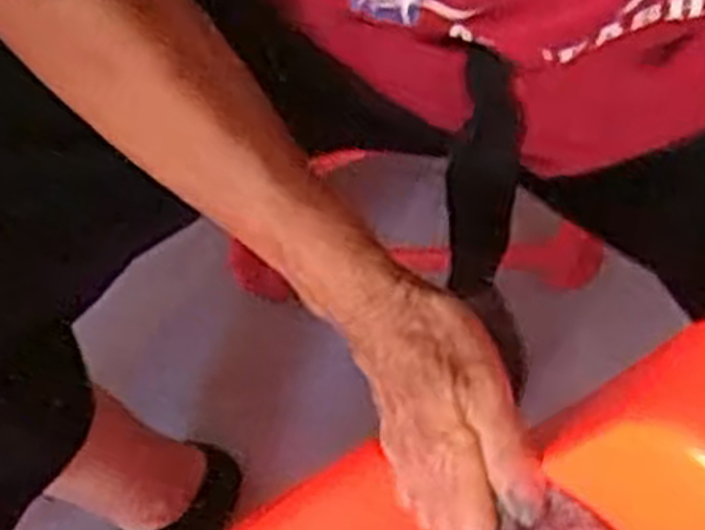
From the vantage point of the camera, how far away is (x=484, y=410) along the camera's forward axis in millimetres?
433

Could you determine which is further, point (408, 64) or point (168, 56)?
point (408, 64)

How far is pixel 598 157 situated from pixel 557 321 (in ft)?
1.294

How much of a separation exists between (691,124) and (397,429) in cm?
18.7

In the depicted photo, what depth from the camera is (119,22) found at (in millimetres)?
403

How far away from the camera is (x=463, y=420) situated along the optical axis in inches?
16.93

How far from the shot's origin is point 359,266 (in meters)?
0.438

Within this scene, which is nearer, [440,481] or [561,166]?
[440,481]

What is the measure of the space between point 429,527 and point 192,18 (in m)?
0.230

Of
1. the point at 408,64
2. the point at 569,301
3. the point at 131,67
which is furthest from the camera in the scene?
the point at 569,301

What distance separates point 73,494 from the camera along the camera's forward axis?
26.01 inches

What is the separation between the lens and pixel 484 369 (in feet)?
1.432

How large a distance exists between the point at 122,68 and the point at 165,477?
14.74 inches

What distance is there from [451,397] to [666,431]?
0.098 m

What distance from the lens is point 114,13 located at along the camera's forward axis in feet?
1.320

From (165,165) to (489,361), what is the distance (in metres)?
0.147

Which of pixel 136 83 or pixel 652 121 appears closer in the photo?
pixel 136 83

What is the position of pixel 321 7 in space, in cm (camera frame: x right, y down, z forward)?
(-1.2, -10.0, 44.4)

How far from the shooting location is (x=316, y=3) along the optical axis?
0.445m

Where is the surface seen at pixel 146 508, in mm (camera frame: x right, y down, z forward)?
(-135, 159, 711)

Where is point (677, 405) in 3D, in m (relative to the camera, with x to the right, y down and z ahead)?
(0.105, 0.046, 0.356)

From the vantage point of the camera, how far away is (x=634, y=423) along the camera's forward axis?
363mm

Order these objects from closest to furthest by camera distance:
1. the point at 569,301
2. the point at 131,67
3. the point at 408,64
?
the point at 131,67
the point at 408,64
the point at 569,301
